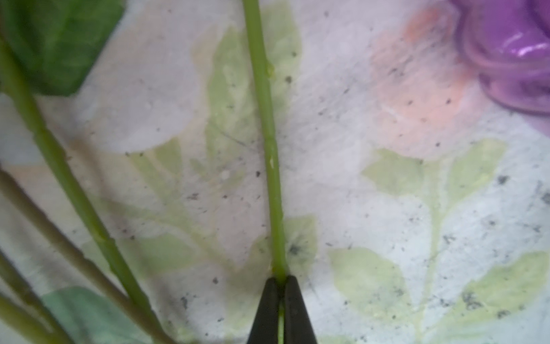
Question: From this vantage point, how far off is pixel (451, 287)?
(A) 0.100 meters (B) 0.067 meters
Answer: (A)

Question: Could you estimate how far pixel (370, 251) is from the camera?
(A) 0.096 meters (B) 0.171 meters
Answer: (A)

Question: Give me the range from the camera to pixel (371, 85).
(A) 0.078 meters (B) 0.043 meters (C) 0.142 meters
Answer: (A)

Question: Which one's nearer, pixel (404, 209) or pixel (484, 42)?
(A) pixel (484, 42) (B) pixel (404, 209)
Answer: (A)

